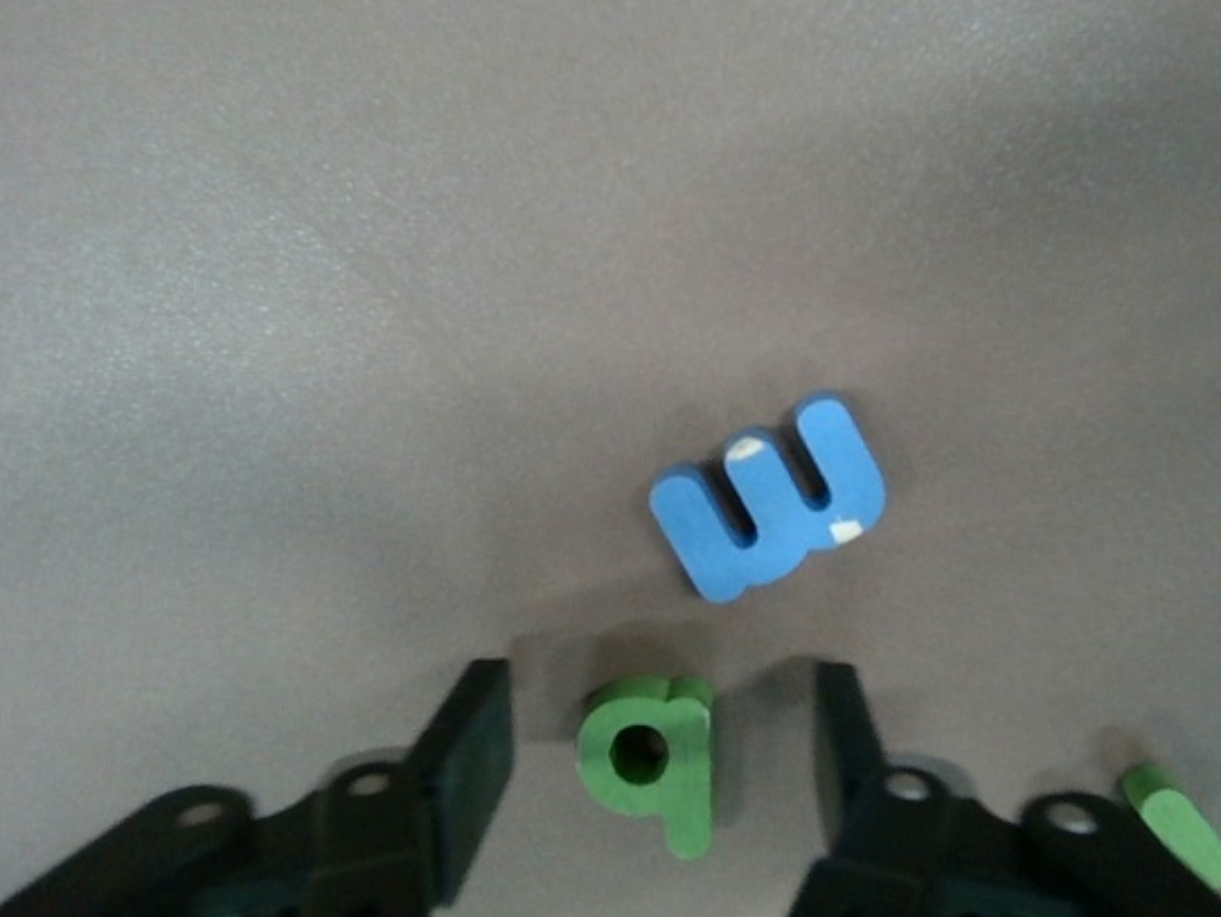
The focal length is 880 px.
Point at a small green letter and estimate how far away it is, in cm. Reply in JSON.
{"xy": [645, 740], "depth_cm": 16.1}
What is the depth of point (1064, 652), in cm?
15.7
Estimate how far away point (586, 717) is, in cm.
15.4
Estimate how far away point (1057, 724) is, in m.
0.159
